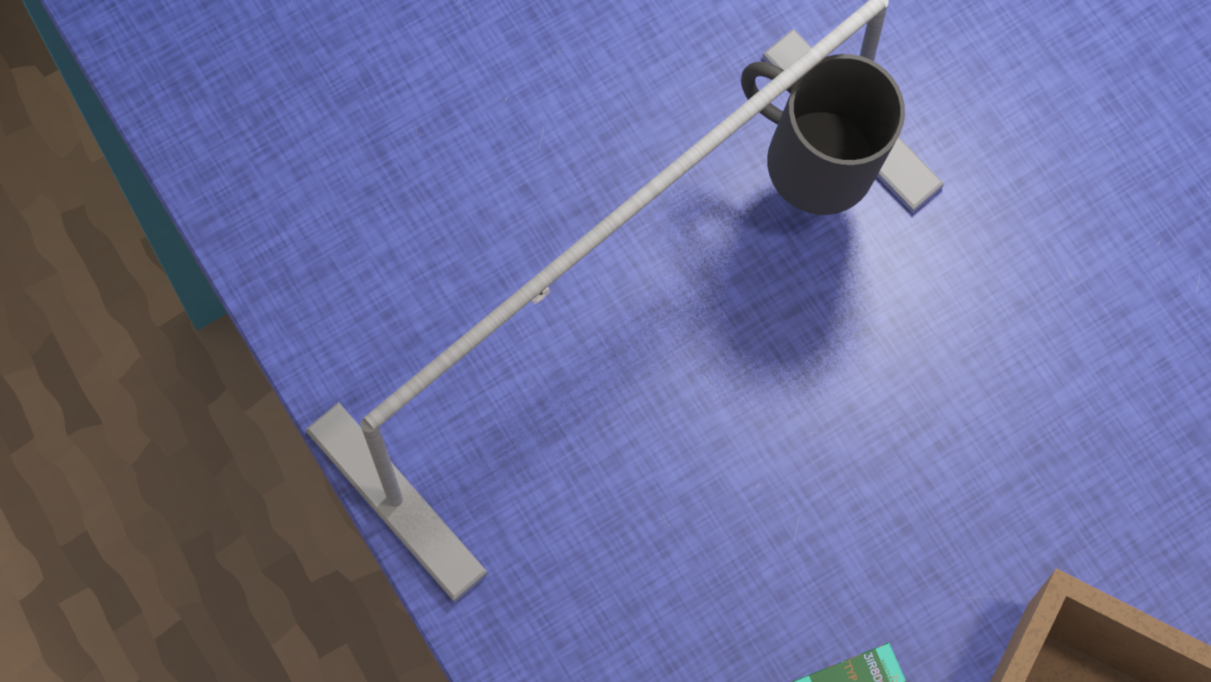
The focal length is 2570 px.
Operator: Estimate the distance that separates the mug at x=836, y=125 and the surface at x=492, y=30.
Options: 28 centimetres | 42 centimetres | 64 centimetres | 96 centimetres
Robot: 28 centimetres
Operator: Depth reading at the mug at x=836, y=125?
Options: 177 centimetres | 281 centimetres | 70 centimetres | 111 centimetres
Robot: 177 centimetres
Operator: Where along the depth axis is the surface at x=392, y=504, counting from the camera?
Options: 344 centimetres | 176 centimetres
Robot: 176 centimetres
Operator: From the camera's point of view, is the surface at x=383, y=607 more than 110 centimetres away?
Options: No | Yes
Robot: Yes
